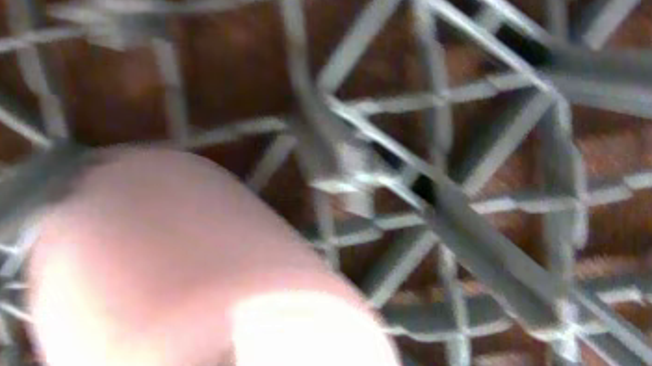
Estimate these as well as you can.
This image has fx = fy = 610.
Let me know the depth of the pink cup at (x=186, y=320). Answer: 0.103 meters
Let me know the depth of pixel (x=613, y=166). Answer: 0.210 meters
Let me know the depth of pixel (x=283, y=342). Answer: 0.107 meters
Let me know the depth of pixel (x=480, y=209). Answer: 0.208 meters
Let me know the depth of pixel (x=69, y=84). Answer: 0.185 meters
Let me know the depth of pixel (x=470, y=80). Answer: 0.198 meters
